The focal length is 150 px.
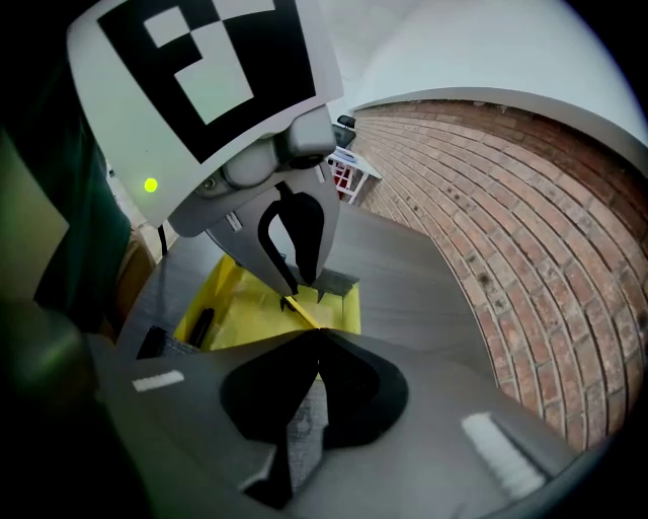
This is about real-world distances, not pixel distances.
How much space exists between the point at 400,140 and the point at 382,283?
48.50 inches

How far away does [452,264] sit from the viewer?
497mm

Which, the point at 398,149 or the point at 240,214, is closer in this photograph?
the point at 240,214

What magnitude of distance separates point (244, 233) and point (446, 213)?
2.527 feet

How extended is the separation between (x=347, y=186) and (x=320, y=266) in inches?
54.74

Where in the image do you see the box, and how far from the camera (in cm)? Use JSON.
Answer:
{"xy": [248, 309], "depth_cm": 19.0}

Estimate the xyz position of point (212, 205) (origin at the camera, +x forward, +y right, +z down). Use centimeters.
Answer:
(7.8, -6.8, -3.1)

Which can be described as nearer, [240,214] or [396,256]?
[240,214]

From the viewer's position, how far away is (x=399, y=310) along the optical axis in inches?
11.26

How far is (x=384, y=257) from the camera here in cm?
38.2

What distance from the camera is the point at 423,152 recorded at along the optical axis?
0.714 meters

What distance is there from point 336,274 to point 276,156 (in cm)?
18.0

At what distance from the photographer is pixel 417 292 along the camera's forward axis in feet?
1.118

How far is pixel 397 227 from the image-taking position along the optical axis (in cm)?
53.9

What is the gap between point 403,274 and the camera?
36.9cm

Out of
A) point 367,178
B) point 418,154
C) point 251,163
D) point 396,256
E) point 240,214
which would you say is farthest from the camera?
point 367,178

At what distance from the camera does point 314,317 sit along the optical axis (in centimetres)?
21.6

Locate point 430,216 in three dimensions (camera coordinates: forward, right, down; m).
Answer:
(0.638, 0.514, -0.194)
